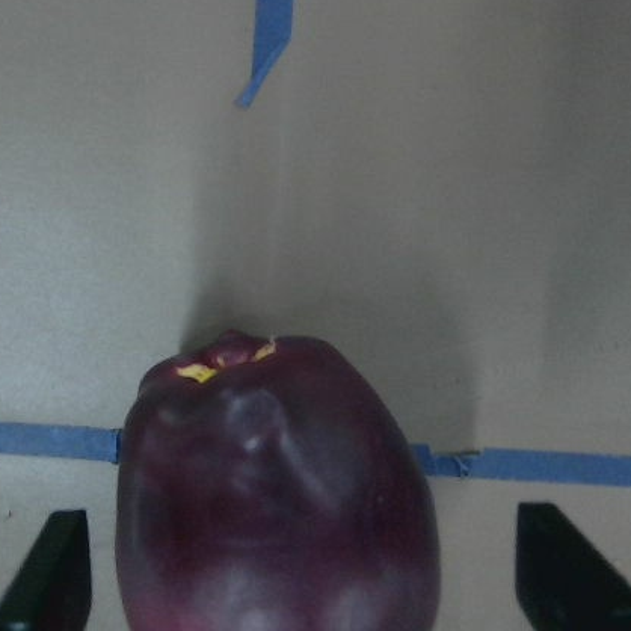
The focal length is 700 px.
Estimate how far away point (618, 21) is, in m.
0.184
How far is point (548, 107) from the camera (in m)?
0.188
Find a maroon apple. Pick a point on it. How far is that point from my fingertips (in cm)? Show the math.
Where the fingertips would meet: pixel (298, 523), depth ≈ 16.0 cm
Maroon apple: pixel (278, 510), depth ≈ 14.4 cm
Forward = object depth - fingertip depth = 14.4 - 16.0 = -1.6 cm
Right of the fingertips ≈ -0.5 cm
Down from the fingertips ≈ -0.9 cm
Straight-line distance = √(forward² + right² + down²) = √((-1.6)² + (-0.5)² + (-0.9)²) = 1.9 cm
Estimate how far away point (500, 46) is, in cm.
18.5
